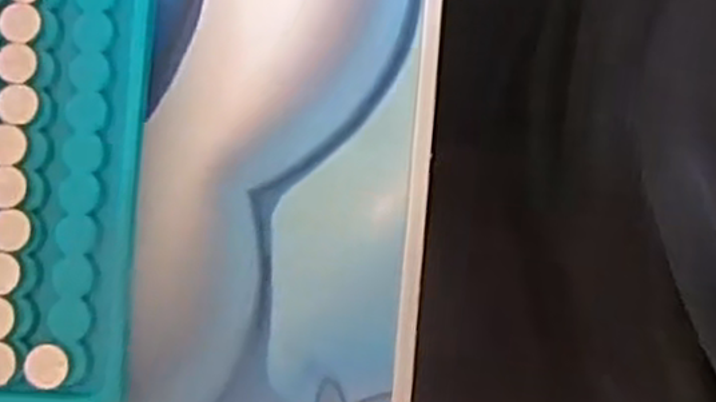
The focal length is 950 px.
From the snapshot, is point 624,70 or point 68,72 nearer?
point 68,72

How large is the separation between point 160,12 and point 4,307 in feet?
0.33

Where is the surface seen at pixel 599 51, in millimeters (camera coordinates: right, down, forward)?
(82, -51, 318)

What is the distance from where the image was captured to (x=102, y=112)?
0.874ft

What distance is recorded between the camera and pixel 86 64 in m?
0.27

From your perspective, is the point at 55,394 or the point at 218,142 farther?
the point at 218,142

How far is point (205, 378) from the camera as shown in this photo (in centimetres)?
27.6

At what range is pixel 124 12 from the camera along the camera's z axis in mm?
268

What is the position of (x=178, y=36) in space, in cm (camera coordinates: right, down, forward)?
(-5.6, -5.1, 29.1)

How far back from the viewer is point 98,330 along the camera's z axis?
0.26 meters

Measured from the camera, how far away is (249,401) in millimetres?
276

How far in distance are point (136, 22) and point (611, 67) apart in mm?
152

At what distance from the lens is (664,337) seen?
29.7 centimetres

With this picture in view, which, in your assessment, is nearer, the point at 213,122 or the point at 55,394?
the point at 55,394

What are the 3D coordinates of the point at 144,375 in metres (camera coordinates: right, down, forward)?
(-0.061, 0.050, 0.276)

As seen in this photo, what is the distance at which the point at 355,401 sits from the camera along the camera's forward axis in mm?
278

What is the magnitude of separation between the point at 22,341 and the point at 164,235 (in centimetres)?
5.0

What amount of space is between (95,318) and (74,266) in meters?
0.01

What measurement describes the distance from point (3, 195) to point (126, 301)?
0.04 m

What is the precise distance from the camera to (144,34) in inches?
10.65
